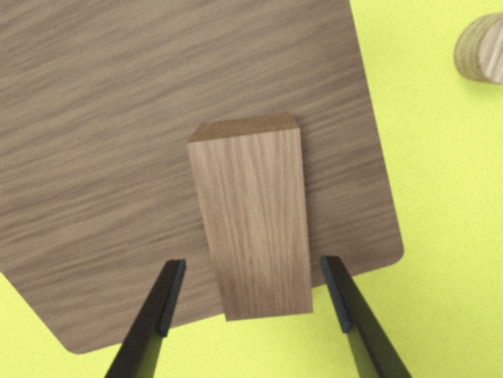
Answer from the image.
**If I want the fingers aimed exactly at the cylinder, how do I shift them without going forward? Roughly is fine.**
10 cm to the right, then 9 cm up.

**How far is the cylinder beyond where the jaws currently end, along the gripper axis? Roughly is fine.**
Around 4 cm.

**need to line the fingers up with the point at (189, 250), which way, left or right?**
Left.

